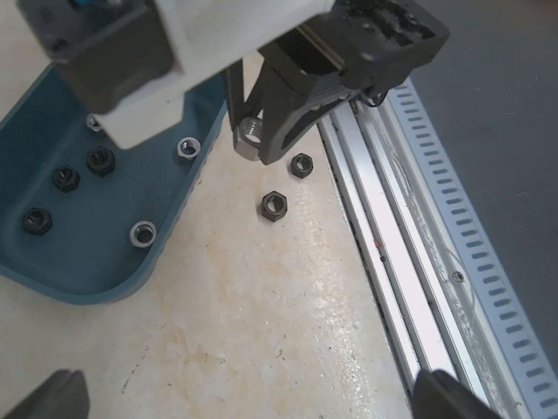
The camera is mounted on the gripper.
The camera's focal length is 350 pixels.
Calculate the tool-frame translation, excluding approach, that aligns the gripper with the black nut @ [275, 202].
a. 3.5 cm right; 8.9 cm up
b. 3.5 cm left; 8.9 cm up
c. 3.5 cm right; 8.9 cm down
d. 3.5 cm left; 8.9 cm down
c
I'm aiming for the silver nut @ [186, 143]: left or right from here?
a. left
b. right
a
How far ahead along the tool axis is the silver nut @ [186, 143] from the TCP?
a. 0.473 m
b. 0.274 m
b
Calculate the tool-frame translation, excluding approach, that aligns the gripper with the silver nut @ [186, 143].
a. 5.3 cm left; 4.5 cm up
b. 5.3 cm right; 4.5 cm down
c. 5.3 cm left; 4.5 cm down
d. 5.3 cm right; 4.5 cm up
c
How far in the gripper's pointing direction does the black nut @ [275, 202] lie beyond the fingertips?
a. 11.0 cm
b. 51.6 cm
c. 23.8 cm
c
